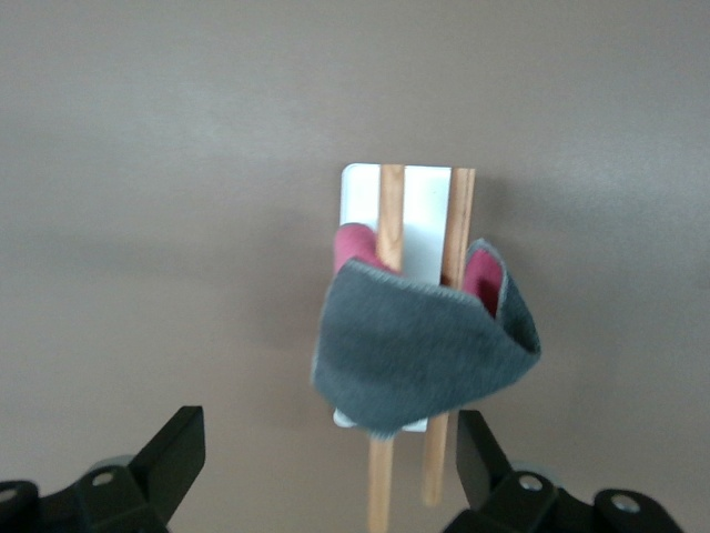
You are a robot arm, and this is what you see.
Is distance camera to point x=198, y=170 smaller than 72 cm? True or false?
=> true
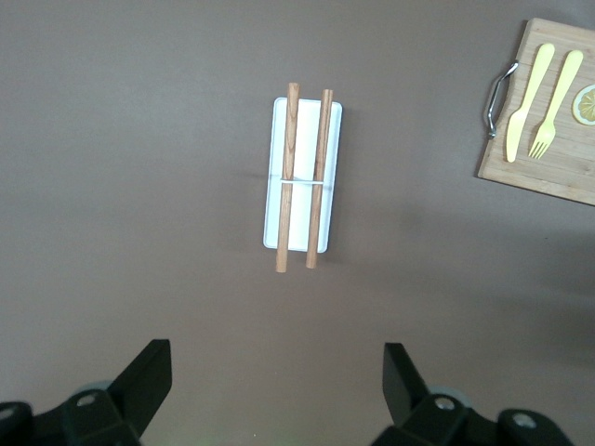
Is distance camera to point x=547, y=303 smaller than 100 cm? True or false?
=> true
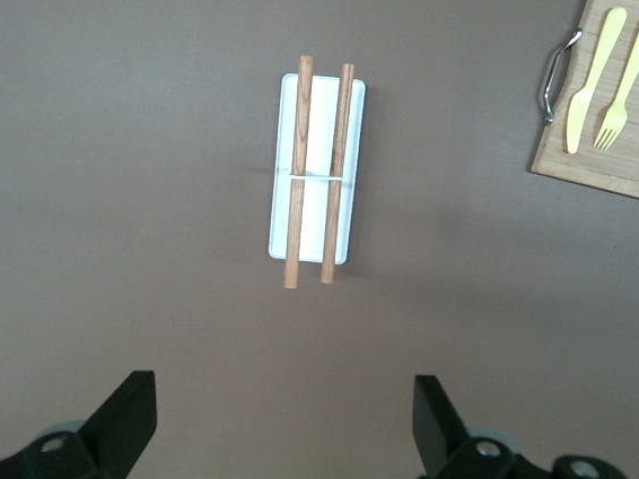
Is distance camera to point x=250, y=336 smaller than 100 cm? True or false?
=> true
